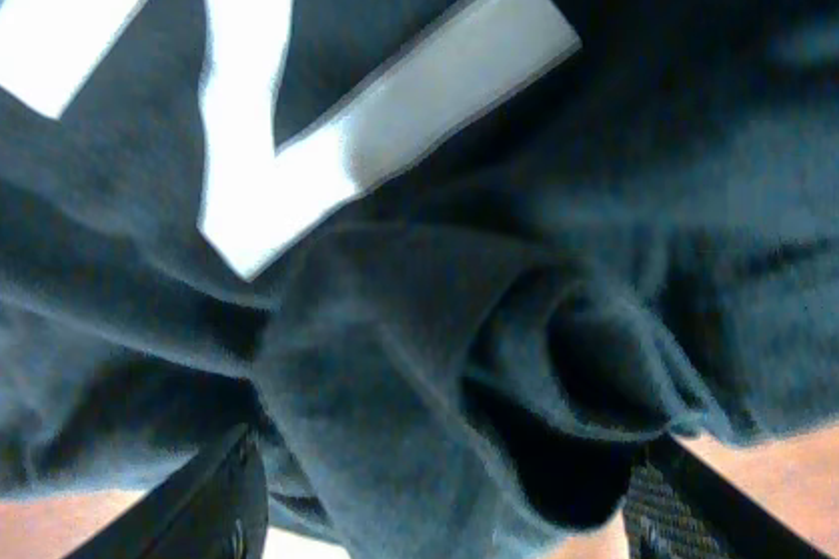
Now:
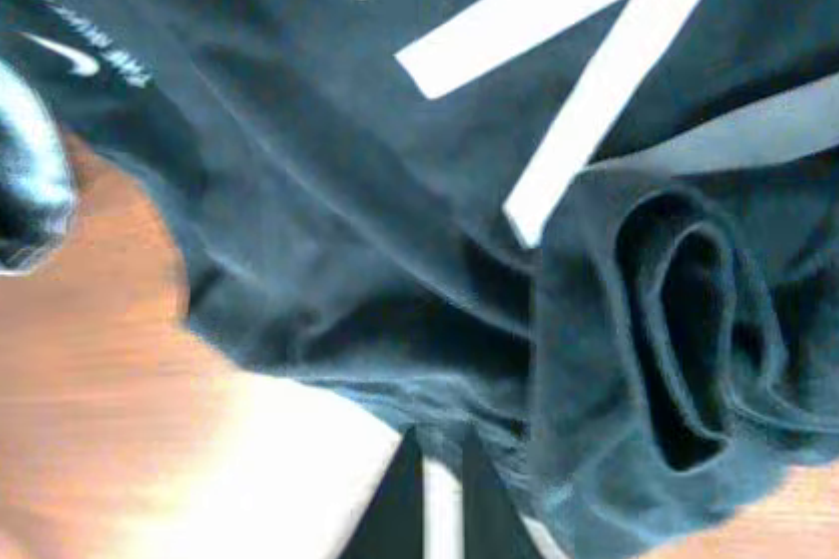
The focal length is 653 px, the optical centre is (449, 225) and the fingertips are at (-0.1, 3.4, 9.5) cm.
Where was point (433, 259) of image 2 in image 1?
[135, 317]
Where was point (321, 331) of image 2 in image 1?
[53, 434]
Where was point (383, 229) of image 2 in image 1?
[59, 298]
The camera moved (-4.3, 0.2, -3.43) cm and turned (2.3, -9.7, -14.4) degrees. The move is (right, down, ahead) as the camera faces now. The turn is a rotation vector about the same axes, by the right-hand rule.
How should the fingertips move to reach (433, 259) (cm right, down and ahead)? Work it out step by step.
In image 1: (135, 317)
Lens distortion: small
Without the rotation = (135, 317) rotated by (-2.3, 9.7, 14.4) degrees = (245, 274)
Parallax in x = 245 − 433 = -188 px
Pixels from centre = 245 − 449 = -204 px
Depth = (focal length × move right − pixels from centre × move ahead) ÷ parallax = (653 × (-4.3) − (-204) × (-3.43)) ÷ (-188) = (-2807.9 − 699.72) ÷ (-188) = -3507.62 ÷ (-188) = 18.7 cm
Right of the camera = (x − centre x) × depth ÷ focal length = (433 − 449) × 18.7 ÷ 653 = -0.5 cm
Down from the camera = (y − centre y) × depth ÷ focal length = (259 − 225) × 18.7 ÷ 653 = 1.0 cm
Offset = (right, down, depth) − fingertips = (-0.5, 1.0, 18.7) − (-0.1, 3.4, 9.5) = (-0.4, -2.4, 9.2) cm
Between the fingers? no
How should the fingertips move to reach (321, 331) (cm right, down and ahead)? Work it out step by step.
In image 1: (53, 434)
Lens distortion: small
Without the rotation = (53, 434) rotated by (-2.3, 9.7, 14.4) degrees = (149, 359)
Parallax in x = 149 − 321 = -172 px
Pixels from centre = 149 − 449 = -300 px
Depth = (focal length × move right − pixels from centre × move ahead) ÷ parallax = (653 × (-4.3) − (-300) × (-3.43)) ÷ (-172) = (-2807.9 − 1029) ÷ (-172) = -3836.9 ÷ (-172) = 22.3 cm
Right of the camera = (x − centre x) × depth ÷ focal length = (321 − 449) × 22.3 ÷ 653 = -4.4 cm
Down from the camera = (y − centre y) × depth ÷ focal length = (331 − 225) × 22.3 ÷ 653 = 3.6 cm
Offset = (right, down, depth) − fingertips = (-4.4, 3.6, 22.3) − (-0.1, 3.4, 9.5) = (-4.3, 0.2, 12.8) cm
Between the fingers? no
